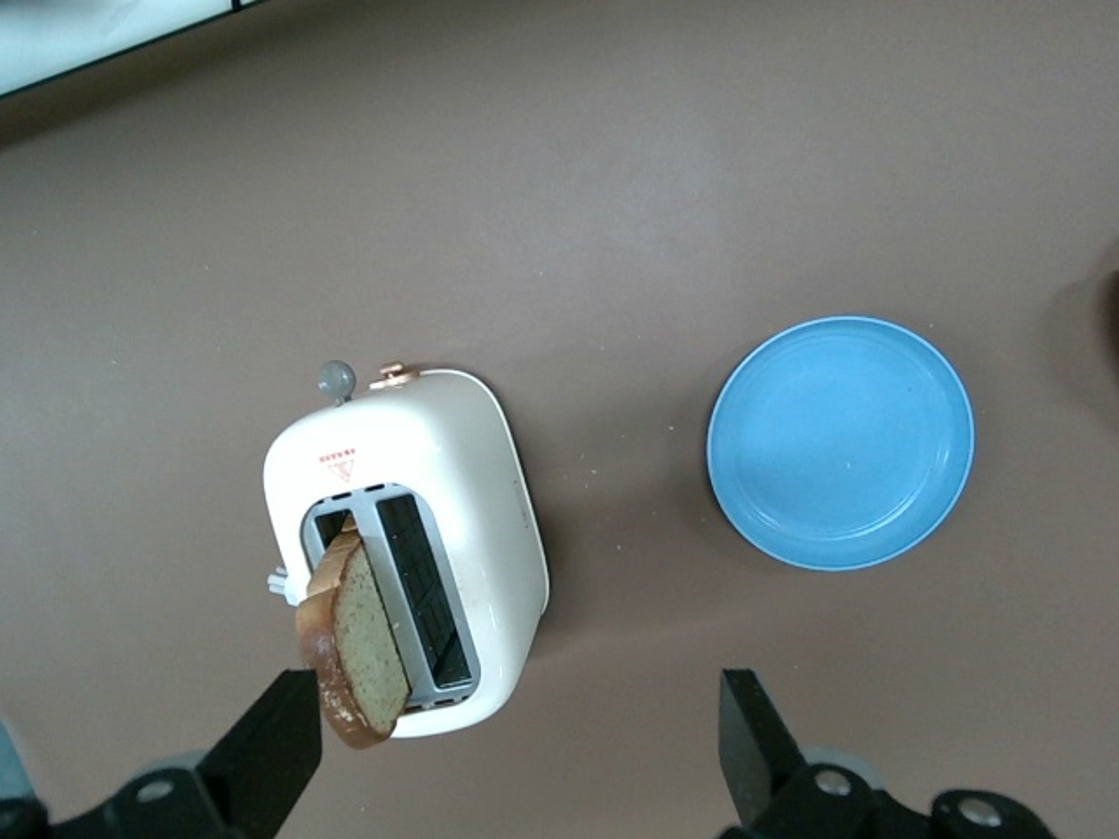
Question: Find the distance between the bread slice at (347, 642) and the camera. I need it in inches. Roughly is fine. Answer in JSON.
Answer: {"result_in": 14}

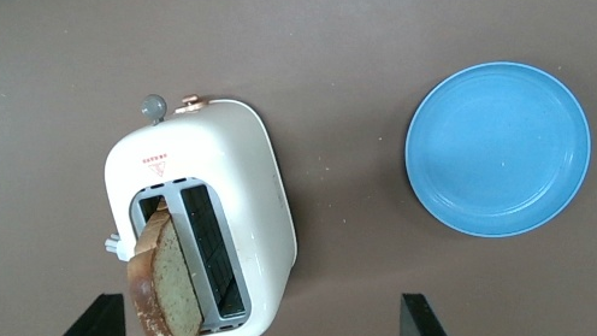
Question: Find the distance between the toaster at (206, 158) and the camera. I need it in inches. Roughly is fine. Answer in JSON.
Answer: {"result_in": 16}

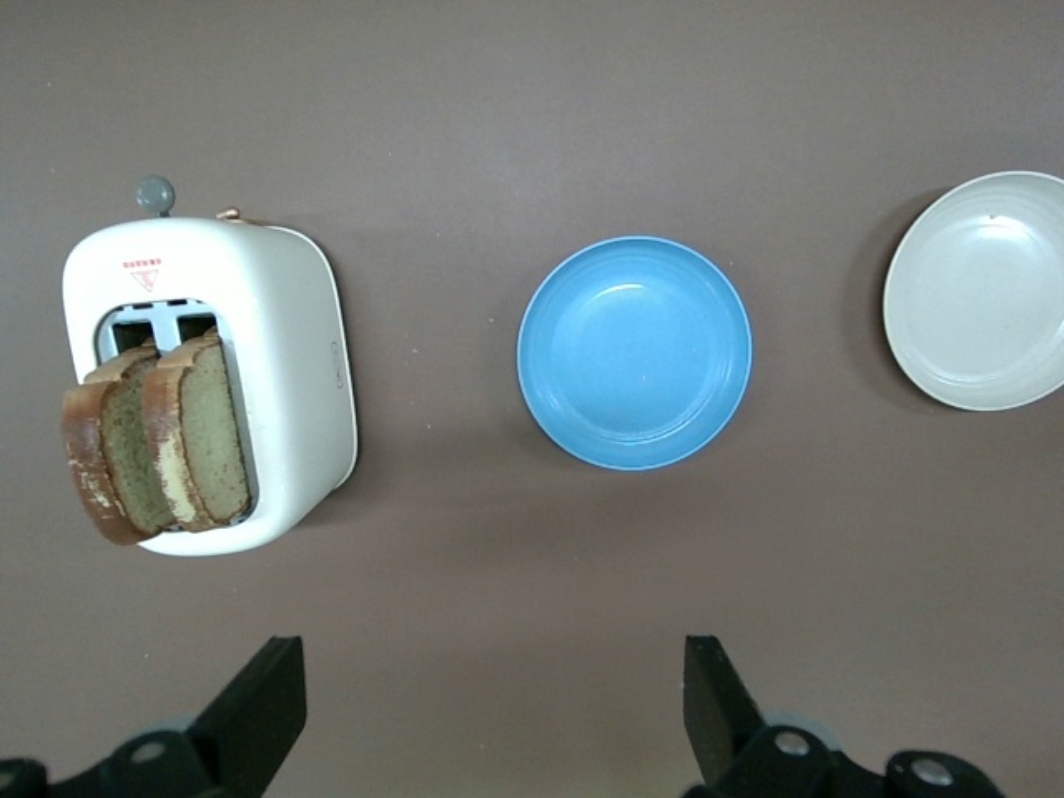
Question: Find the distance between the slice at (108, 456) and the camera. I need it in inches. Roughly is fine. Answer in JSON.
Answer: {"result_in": 14}

